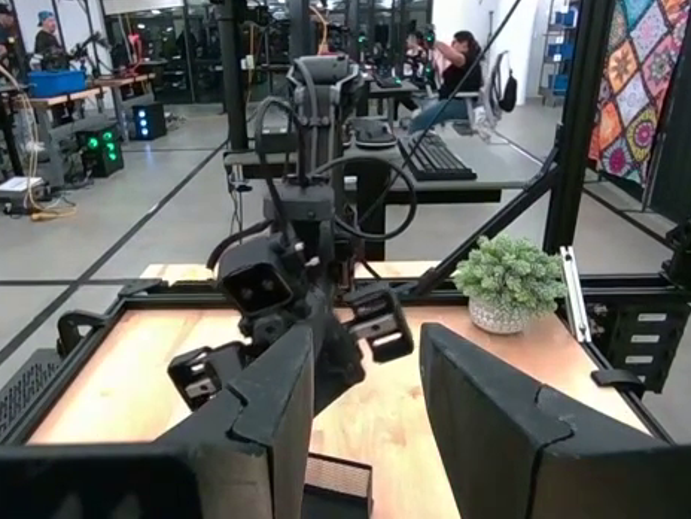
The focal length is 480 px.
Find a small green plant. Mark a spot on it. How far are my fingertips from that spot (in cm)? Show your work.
Where the fingertips would meet: pixel (365, 339), depth ~ 11.0 cm
Small green plant: pixel (507, 275), depth ~ 67.5 cm
Ahead = object depth - fingertip depth = 67.5 - 11.0 = 56.5 cm
Right of the fingertips ~ 25.1 cm
Down from the fingertips ~ 0.9 cm
Straight-line distance = sqrt(ahead**2 + right**2 + down**2) = sqrt(56.5**2 + 25.1**2 + 0.9**2) = 61.8 cm
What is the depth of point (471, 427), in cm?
7.9
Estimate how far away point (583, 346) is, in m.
0.69
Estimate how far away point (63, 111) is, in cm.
458.2
